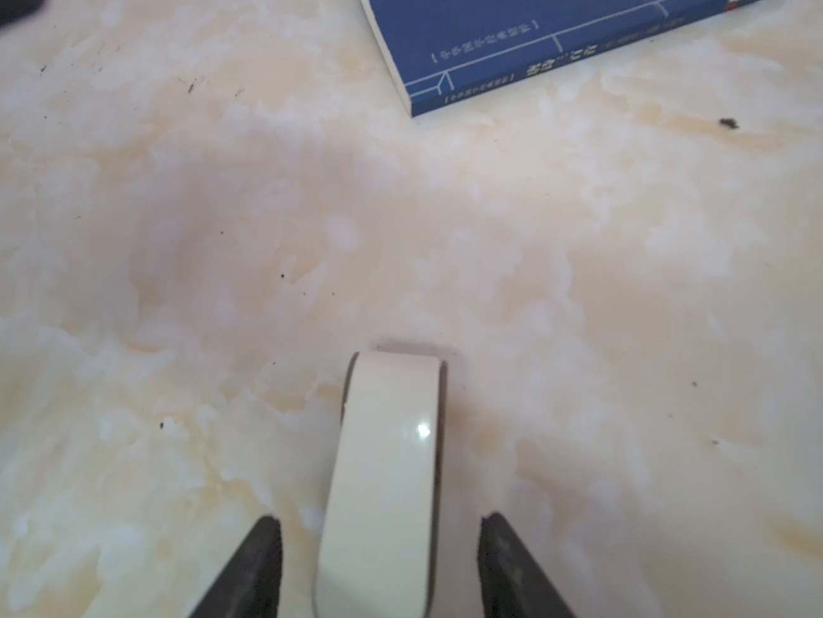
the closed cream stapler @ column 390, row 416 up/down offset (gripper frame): 0.017 meters up
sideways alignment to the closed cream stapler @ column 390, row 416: 0.005 meters to the right
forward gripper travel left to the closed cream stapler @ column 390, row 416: 0.017 meters
